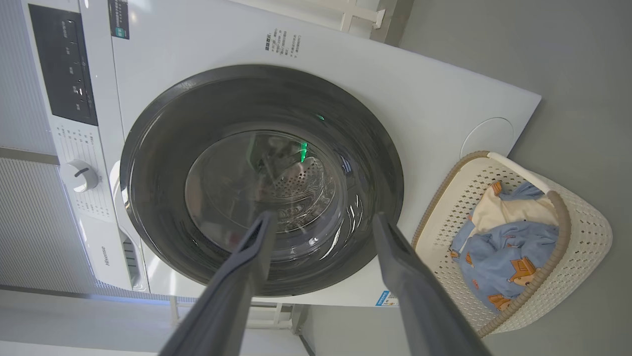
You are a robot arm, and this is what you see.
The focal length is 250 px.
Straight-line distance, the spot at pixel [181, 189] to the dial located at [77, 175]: 15.9 centimeters.
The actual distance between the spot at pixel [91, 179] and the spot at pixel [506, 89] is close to 69.7 centimeters.
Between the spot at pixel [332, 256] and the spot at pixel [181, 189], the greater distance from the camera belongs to the spot at pixel [332, 256].
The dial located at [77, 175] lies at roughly 38.8 centimeters from the camera.
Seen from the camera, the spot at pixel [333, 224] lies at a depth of 50.6 centimeters.
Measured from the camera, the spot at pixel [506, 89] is 40.2 centimeters away.
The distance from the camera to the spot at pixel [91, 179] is 40.0 centimeters.
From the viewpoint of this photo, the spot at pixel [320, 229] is 52.2 centimeters away.
